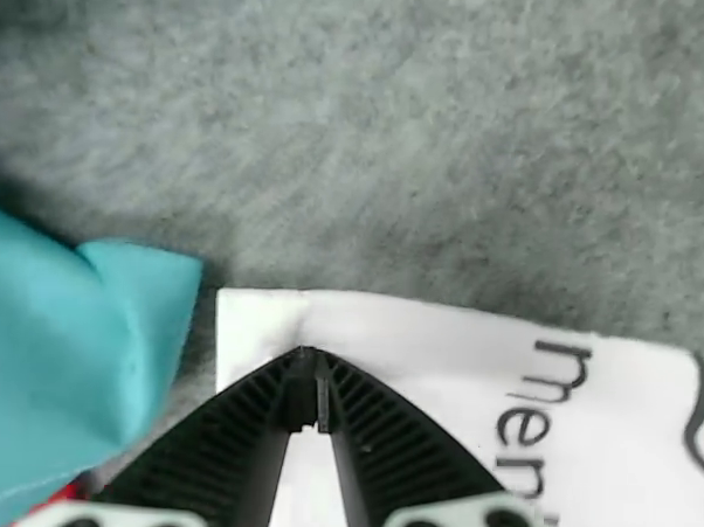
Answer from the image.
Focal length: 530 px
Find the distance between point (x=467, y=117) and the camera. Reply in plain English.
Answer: Close to 4.1 inches.
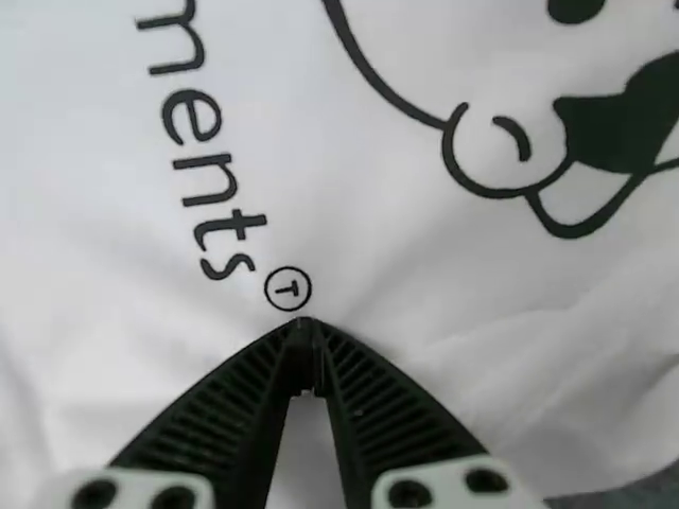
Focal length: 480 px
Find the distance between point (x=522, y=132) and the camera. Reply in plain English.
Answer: Close to 4.3 inches.
